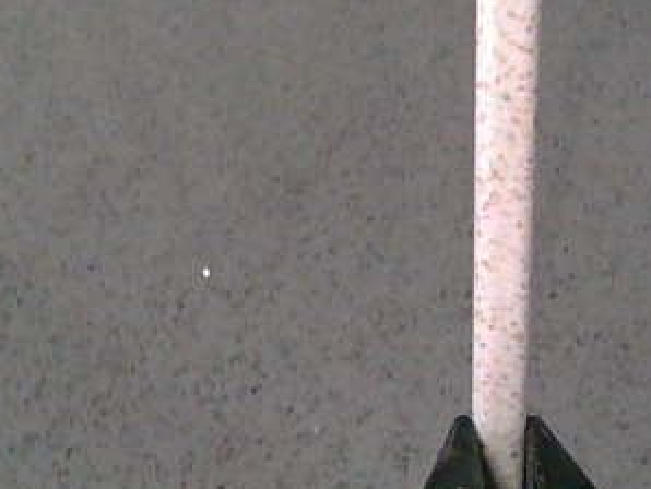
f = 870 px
1. How far is the spot at (123, 470) from the spot at (250, 260)?
Options: 4 inches | 8 inches
4 inches
2. how much behind the spot at (608, 291) is the spot at (182, 14)
Options: 11 inches | 21 inches | 15 inches | 7 inches
7 inches
3. How far does the spot at (164, 413) lie from the point of view of this shot?
Options: 8 inches | 12 inches
12 inches
